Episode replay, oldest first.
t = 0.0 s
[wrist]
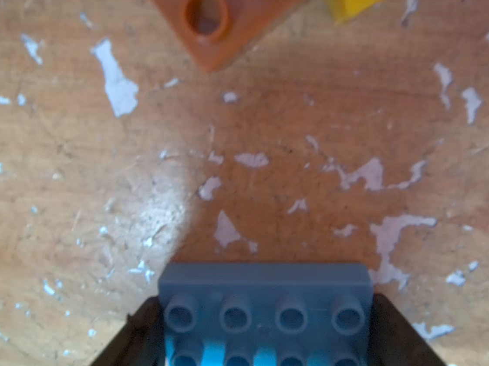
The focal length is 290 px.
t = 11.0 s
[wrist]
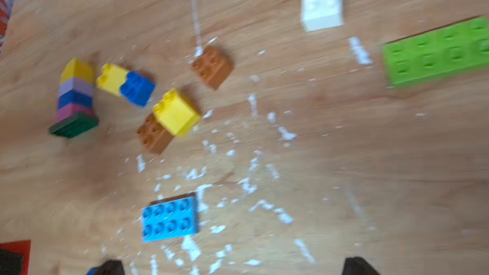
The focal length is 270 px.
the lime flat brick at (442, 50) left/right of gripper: right
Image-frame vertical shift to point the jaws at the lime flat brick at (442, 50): up
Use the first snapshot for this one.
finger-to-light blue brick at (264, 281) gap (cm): 2
